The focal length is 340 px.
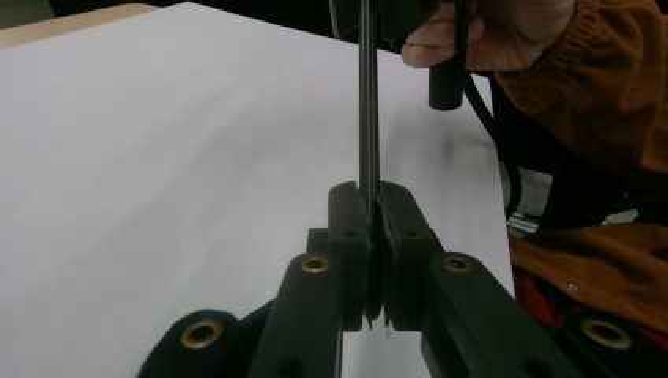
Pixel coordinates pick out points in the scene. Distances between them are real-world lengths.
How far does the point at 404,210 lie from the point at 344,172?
18.5 centimetres

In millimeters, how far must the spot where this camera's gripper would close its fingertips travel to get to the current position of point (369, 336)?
90

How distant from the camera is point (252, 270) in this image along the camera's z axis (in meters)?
0.192

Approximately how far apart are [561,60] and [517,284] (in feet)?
0.605

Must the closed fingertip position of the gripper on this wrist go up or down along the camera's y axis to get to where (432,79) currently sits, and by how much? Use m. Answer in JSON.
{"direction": "up", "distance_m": 0.092}

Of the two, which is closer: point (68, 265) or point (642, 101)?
point (68, 265)

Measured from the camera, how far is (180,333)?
5.7cm

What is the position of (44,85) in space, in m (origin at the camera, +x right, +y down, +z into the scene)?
(-0.255, -0.091, 0.299)

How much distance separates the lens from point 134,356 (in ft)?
0.484

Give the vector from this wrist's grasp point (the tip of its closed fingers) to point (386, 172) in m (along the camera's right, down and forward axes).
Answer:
(0.034, -0.021, 0.171)

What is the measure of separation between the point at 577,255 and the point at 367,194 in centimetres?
29.3

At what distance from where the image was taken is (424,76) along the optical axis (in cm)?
46.7

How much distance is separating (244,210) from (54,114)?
0.186 m

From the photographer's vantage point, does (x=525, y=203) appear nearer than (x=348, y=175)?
No

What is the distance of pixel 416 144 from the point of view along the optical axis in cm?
32.7

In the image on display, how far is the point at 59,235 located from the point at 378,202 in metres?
0.187

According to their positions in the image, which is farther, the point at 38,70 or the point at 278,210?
the point at 38,70

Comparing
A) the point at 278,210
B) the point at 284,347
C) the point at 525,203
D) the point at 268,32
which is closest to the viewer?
the point at 284,347

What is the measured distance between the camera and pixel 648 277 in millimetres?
260

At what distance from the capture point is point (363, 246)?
3.11 inches

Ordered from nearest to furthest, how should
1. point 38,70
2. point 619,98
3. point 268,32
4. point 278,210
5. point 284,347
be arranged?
point 284,347, point 278,210, point 619,98, point 38,70, point 268,32

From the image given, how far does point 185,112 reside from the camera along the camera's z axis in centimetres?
30.5

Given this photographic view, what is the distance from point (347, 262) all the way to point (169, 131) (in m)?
0.251

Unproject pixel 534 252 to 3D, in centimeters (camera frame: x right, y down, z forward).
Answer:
(18.7, 6.0, 31.8)

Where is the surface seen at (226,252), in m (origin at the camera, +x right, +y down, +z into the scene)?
(-0.063, 0.037, 0.197)

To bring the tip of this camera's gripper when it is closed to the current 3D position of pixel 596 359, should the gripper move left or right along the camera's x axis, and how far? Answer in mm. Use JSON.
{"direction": "right", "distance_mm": 30}

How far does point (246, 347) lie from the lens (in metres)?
0.061
